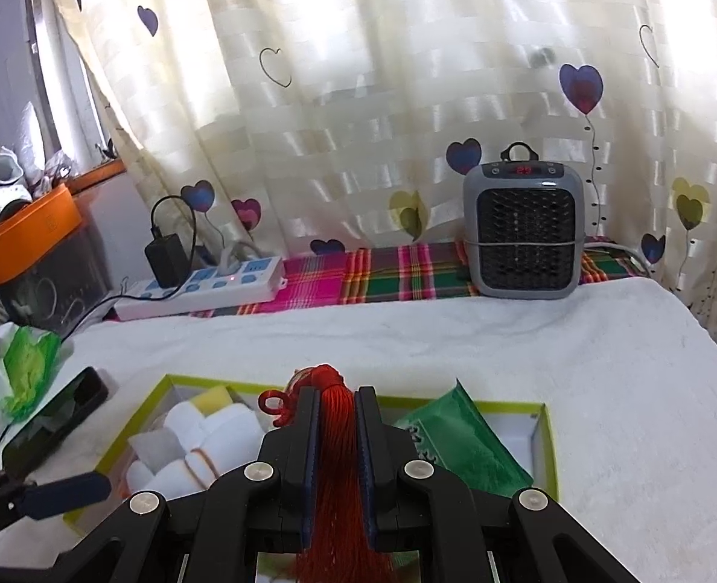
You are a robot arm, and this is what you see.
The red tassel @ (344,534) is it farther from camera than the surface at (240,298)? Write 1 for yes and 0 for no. 0
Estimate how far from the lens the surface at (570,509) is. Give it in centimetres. 15.9 cm
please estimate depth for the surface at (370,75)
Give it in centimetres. 38.9 cm
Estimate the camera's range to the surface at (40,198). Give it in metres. 0.377 m
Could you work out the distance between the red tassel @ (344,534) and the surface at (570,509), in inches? 5.9 in
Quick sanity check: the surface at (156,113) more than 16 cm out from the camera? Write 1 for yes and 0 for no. 1
